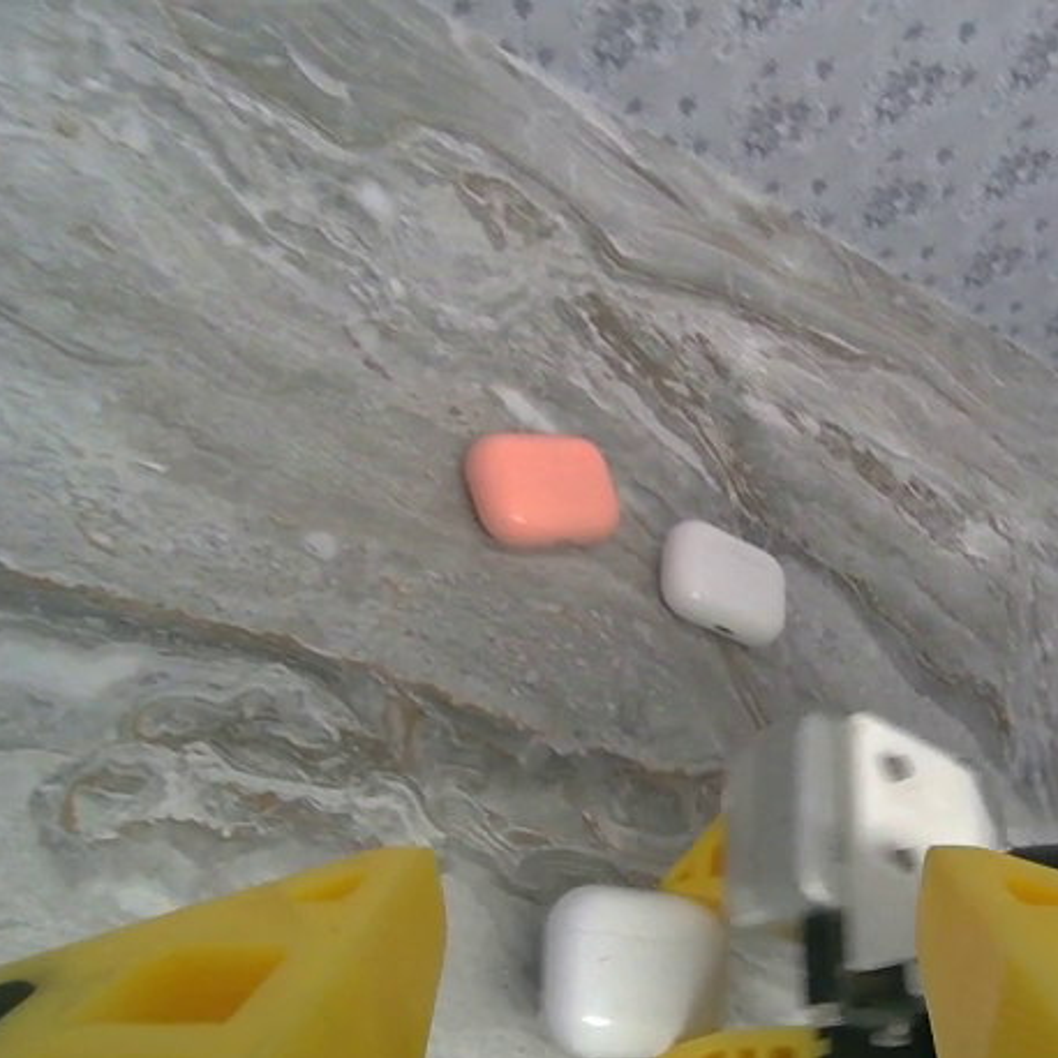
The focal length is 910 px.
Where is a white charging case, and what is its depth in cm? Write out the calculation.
Position in the image: (634, 957)
Edge pixels: (544, 973), (724, 973)
Size in the image = 724 - 544 = 180 px
True size ≈ 5.1 cm
Distance = focal length × true size / size in the image = 910 × 5.1 / 180 = 25.8 cm
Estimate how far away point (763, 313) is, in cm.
53.2
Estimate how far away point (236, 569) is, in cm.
27.2
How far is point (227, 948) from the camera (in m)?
0.067
